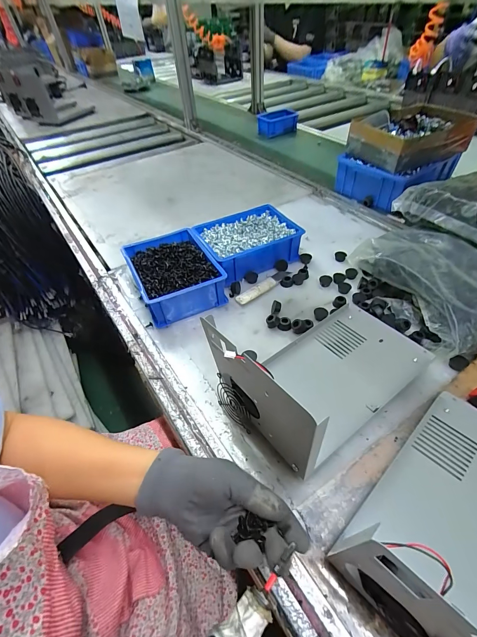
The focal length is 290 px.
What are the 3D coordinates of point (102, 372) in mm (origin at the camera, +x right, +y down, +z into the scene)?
(-660, 288, 1427)

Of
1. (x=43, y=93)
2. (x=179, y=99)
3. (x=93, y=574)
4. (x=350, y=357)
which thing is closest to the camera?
(x=93, y=574)

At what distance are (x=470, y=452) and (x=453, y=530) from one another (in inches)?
3.76

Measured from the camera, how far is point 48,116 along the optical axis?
141.9cm

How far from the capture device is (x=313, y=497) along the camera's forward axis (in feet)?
1.02

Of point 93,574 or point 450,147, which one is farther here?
point 450,147

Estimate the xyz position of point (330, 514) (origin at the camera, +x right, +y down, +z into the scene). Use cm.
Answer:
(10.4, 22.3, 29.8)

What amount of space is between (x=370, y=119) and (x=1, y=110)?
1.90 meters

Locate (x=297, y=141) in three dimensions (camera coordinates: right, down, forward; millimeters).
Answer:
(220, -621, 1182)

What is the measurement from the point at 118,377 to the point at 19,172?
0.85 metres

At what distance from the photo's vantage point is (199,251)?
583mm

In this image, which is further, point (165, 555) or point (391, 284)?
point (391, 284)

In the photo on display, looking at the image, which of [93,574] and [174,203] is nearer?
[93,574]

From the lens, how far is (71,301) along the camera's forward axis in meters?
1.16

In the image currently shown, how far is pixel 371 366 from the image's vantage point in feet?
1.37

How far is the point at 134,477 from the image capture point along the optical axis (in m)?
0.27

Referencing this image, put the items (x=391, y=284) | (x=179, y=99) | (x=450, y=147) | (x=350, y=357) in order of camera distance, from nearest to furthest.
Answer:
1. (x=350, y=357)
2. (x=391, y=284)
3. (x=450, y=147)
4. (x=179, y=99)

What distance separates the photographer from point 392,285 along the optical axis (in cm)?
52.3

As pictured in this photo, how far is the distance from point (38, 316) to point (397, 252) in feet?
3.79

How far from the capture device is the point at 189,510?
0.25 metres

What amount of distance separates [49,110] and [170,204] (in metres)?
0.95

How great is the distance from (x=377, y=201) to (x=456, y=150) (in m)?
0.21

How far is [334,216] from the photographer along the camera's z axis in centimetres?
78.4
